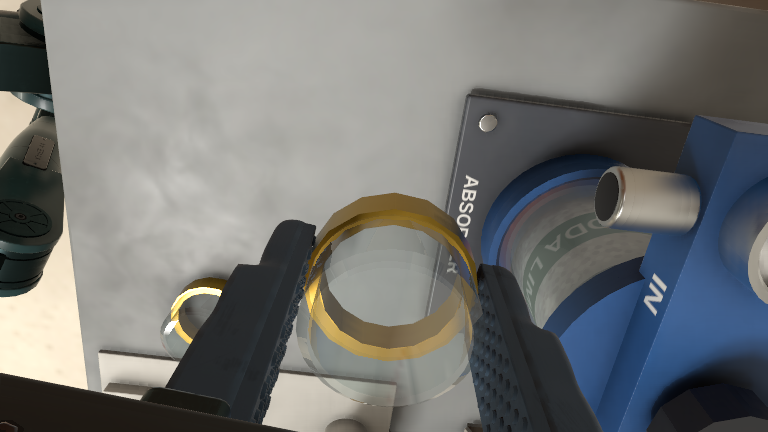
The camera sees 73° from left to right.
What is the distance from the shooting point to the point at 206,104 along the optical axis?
28.7 cm

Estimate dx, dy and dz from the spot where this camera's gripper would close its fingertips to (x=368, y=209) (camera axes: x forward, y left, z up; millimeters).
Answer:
(-15, 6, 18)

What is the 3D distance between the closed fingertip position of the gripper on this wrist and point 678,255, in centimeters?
8.8

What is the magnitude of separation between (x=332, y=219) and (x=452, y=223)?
33 mm

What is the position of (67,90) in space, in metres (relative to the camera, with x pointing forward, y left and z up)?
(0.285, 0.172, 0.068)

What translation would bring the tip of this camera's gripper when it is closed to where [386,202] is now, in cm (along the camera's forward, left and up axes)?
(-1.3, 0.1, 2.0)

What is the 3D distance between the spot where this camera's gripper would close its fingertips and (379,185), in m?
0.16

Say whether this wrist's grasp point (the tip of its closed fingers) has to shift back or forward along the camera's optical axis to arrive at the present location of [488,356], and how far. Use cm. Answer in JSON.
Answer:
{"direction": "back", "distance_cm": 2.8}

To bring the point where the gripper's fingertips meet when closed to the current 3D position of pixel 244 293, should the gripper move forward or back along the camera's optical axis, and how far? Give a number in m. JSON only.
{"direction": "back", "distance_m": 0.045}

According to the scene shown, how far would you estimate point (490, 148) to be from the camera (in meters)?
0.29

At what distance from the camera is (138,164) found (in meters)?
0.30

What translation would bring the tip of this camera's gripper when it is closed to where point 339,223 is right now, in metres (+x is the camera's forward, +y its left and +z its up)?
(-0.015, 0.014, 0.015)

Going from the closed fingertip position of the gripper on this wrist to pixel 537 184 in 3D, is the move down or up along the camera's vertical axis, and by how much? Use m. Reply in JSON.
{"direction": "up", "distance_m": 0.033}

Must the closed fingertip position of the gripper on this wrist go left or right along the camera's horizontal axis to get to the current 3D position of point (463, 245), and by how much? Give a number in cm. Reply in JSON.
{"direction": "right", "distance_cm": 1.9}

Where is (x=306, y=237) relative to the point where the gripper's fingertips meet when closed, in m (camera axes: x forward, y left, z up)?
(-0.014, 0.022, 0.011)

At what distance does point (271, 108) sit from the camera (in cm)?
28.8

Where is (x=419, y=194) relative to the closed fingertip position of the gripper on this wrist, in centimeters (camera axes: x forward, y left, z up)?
(15.5, -1.9, 2.9)

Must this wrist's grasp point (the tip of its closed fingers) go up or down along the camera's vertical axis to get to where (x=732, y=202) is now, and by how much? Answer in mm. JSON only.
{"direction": "up", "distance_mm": 20}
